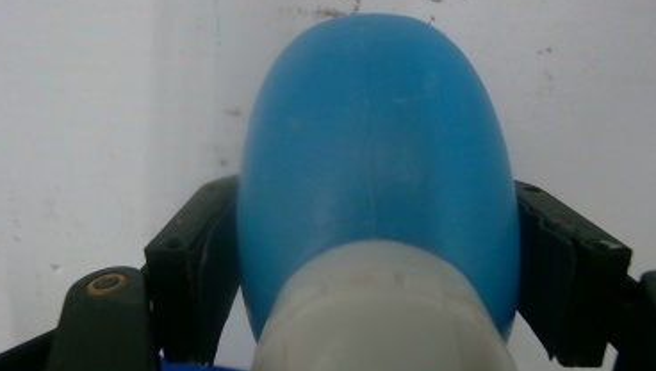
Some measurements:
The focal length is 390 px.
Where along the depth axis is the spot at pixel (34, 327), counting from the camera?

28.4cm

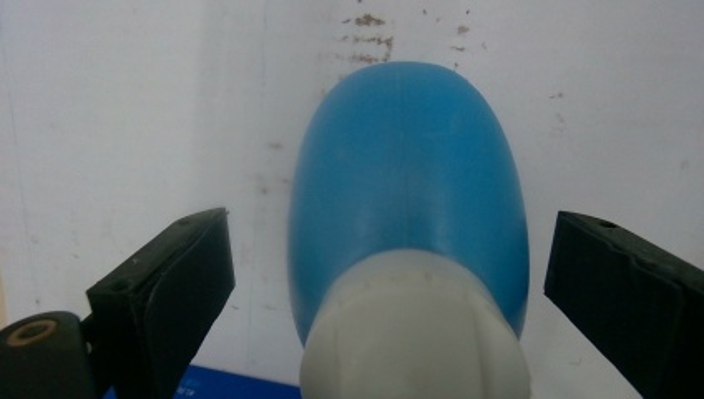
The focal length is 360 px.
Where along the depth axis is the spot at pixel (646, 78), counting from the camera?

20.0cm

